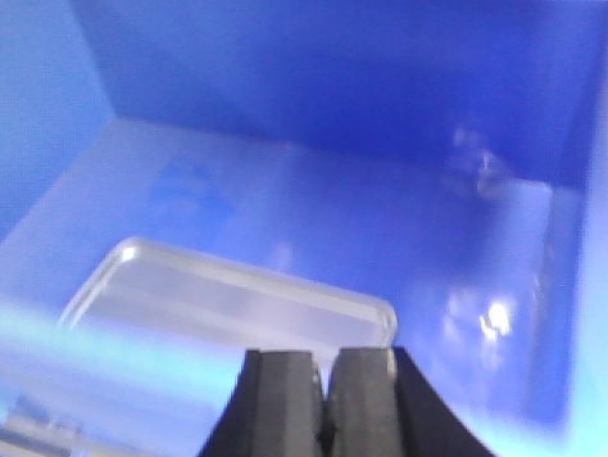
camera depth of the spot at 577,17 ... 16.4 in
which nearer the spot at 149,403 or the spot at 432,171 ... The spot at 149,403
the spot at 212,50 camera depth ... 21.4 in
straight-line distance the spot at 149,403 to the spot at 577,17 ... 14.0 in
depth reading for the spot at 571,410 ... 8.7 in
